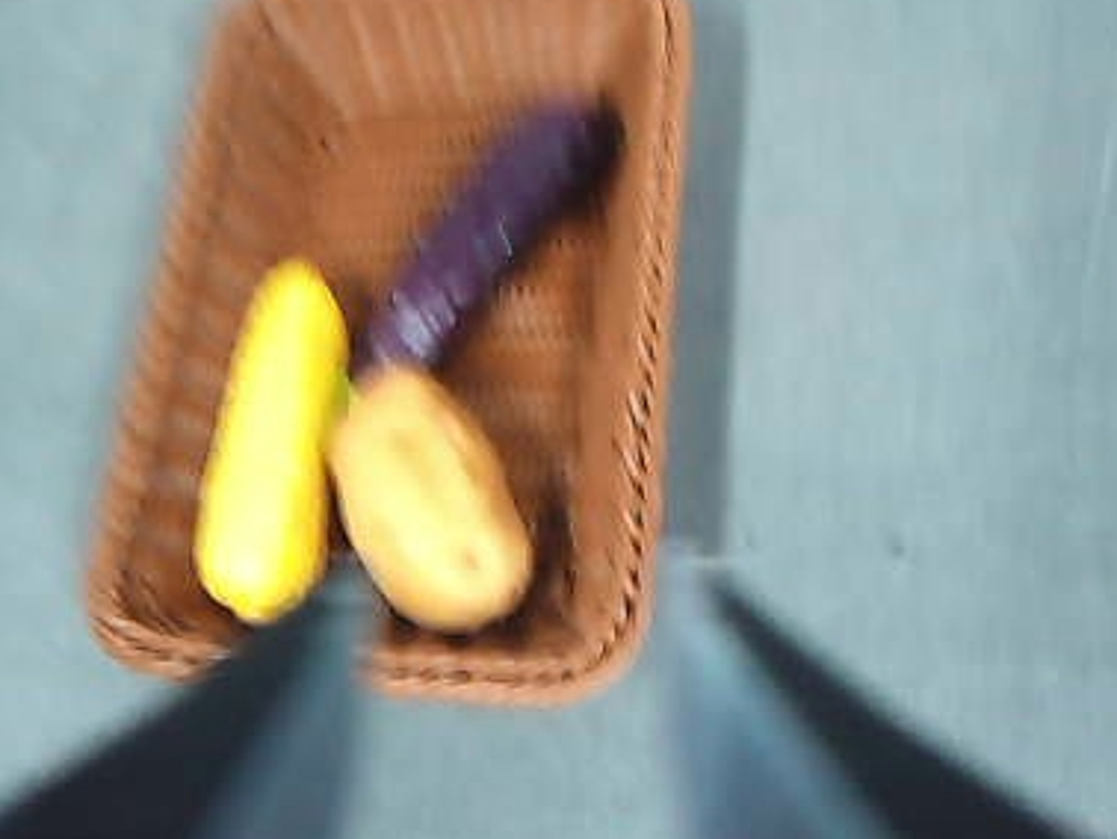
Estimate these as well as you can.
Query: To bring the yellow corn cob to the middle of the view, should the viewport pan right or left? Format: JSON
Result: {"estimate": "left"}
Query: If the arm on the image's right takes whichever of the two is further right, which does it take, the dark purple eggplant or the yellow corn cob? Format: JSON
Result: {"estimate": "the dark purple eggplant"}
